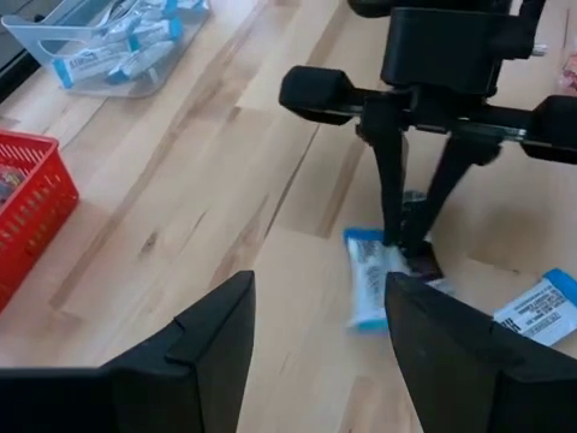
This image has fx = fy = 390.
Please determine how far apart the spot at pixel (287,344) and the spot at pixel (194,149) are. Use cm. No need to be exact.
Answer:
~19 centimeters
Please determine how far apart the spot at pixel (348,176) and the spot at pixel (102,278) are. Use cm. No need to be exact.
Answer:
~20 centimeters
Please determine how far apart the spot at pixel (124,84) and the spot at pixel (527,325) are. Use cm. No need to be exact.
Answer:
~39 centimeters
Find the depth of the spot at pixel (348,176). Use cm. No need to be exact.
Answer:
I'd estimate 30 centimeters.
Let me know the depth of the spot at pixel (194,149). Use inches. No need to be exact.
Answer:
Somewhere near 13 inches.
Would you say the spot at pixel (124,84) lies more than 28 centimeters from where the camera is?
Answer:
yep
